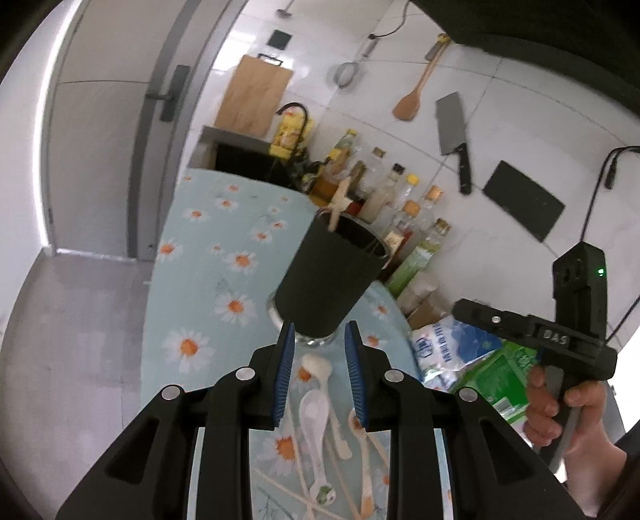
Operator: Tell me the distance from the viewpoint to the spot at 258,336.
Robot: 31.6 centimetres
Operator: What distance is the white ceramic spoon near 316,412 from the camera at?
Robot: 24.5 centimetres
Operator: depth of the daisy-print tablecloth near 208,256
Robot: 38.5 centimetres
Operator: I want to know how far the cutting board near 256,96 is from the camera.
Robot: 88.9 centimetres
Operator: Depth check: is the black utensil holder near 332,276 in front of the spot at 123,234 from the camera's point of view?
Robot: yep
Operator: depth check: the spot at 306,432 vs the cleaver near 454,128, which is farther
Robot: the cleaver near 454,128
